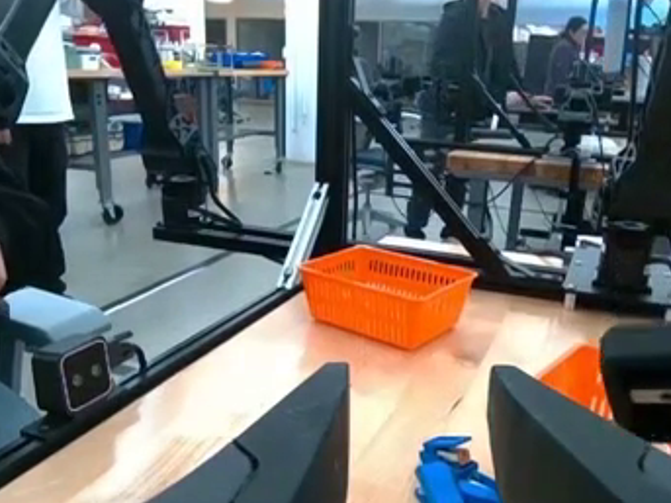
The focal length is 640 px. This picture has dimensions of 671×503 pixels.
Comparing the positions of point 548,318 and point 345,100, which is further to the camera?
point 345,100

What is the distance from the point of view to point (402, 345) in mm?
591

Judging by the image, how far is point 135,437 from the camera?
1.467ft

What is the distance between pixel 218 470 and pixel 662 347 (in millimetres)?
233

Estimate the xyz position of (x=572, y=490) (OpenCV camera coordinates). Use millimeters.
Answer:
(27, 28, 71)

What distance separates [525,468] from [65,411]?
1.406ft

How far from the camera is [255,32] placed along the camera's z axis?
4.18 m

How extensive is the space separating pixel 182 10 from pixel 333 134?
3.28 m

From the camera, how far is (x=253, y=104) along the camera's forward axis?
4.25m

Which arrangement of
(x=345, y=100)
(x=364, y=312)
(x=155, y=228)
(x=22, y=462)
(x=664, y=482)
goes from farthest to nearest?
(x=155, y=228) → (x=345, y=100) → (x=364, y=312) → (x=22, y=462) → (x=664, y=482)

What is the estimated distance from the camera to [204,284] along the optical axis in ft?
9.08

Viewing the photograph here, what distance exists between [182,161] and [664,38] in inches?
23.98

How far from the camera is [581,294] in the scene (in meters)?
0.71

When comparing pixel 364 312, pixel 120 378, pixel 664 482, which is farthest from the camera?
pixel 364 312

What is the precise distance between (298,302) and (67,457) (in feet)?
1.08

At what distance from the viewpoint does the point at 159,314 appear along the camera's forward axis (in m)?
2.43

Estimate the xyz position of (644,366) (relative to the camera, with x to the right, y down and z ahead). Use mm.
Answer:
(125, 46, 248)

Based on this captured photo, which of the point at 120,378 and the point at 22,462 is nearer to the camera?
the point at 22,462

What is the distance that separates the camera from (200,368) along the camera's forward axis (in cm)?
55.0

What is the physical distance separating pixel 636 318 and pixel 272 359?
1.354 ft

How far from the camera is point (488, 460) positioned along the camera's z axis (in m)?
0.42

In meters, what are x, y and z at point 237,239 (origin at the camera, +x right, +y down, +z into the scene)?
(-0.139, -0.016, 0.922)

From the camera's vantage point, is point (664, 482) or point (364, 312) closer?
point (664, 482)
